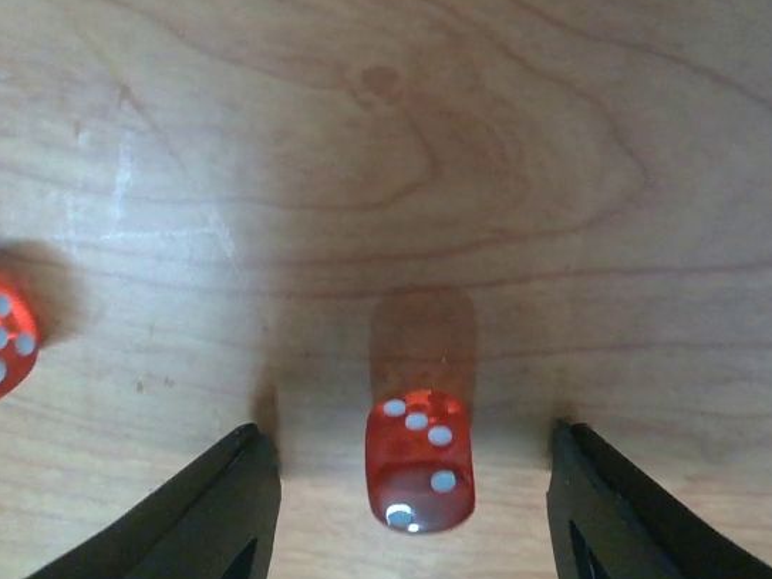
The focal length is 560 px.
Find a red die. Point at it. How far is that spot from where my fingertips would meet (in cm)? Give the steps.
Where the fingertips would meet: at (412, 454), depth ≈ 9.5 cm
Red die: at (420, 431), depth ≈ 8.4 cm
Forward = object depth - fingertip depth = 8.4 - 9.5 = -1.1 cm
Right of the fingertips ≈ 0.1 cm
Down from the fingertips ≈ -0.8 cm
Straight-line distance = √(forward² + right² + down²) = √((-1.1)² + 0.1² + (-0.8)²) = 1.4 cm
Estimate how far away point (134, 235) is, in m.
0.081
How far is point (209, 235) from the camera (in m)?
0.081
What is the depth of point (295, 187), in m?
0.078
